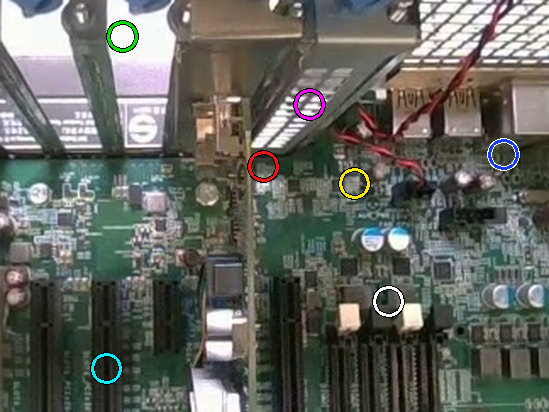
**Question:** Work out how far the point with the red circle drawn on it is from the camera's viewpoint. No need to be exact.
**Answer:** Around 24 centimeters

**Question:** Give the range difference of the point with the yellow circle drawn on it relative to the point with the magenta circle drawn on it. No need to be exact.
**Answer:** Around 7 centimeters

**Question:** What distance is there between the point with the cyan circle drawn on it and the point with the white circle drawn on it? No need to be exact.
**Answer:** Around 10 centimeters

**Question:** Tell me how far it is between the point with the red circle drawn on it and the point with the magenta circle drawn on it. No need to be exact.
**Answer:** Around 7 centimeters

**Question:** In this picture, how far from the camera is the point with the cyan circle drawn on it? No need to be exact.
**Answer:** Around 22 centimeters

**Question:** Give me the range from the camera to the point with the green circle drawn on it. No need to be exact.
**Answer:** Around 13 centimeters

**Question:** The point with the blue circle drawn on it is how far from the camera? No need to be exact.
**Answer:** Around 26 centimeters

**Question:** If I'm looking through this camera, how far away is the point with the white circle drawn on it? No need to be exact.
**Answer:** Around 24 centimeters

